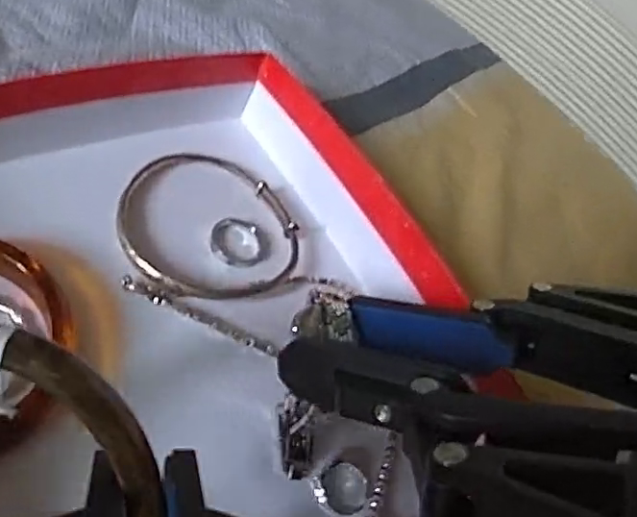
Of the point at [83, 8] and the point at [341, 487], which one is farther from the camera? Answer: The point at [83, 8].
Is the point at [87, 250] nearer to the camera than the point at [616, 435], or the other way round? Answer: The point at [616, 435].
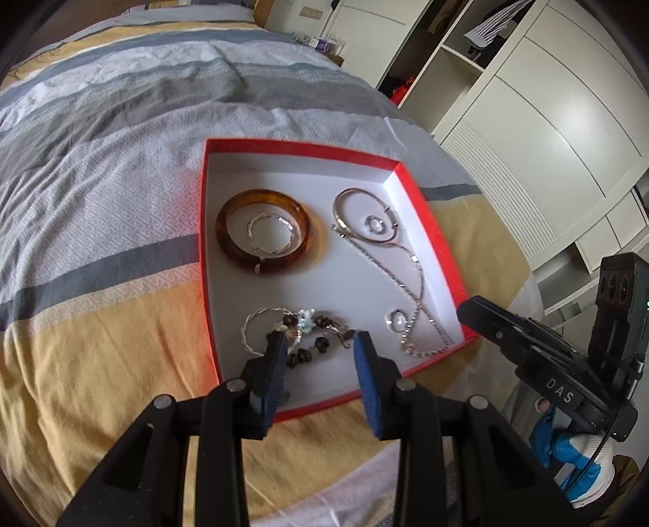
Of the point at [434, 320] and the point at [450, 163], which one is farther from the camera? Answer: The point at [450, 163].
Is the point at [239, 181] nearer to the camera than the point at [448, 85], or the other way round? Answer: The point at [239, 181].
